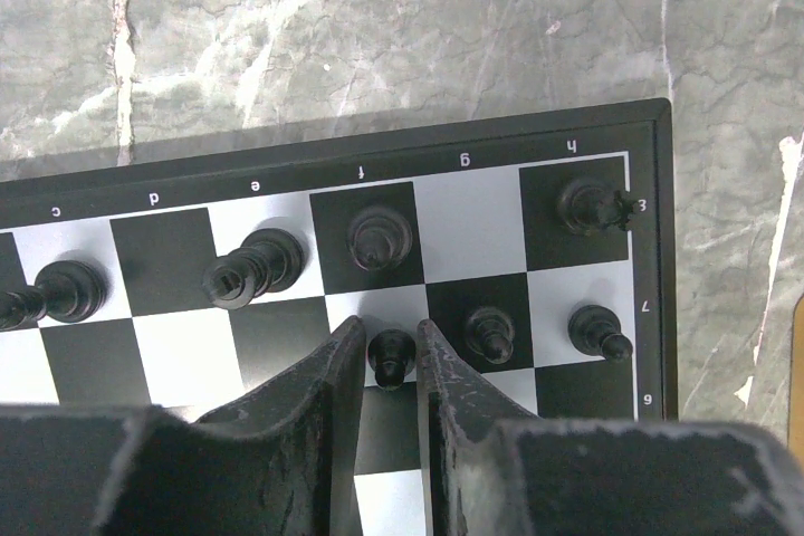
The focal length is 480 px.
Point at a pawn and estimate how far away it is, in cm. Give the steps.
Location: (392, 348)
Edge pixels: (391, 329), (391, 390)
Size in the image = 390 - 329 = 61 px
Real size ≈ 1.9 cm
Distance = focal length × real size / size in the image = 480 × 1.9 / 61 = 15.0 cm
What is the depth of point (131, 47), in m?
0.15
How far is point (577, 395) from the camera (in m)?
0.16
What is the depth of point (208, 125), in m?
0.16
